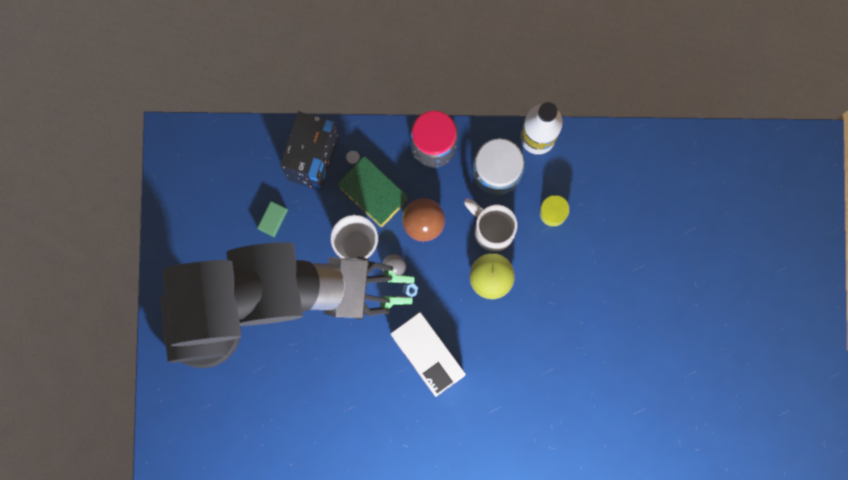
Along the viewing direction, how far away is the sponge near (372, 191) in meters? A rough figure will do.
2.8 meters.

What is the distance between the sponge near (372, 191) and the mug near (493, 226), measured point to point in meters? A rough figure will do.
0.2 meters.

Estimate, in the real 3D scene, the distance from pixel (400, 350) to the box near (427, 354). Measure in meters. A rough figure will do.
0.1 meters.

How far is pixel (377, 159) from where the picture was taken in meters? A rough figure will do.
2.9 meters.

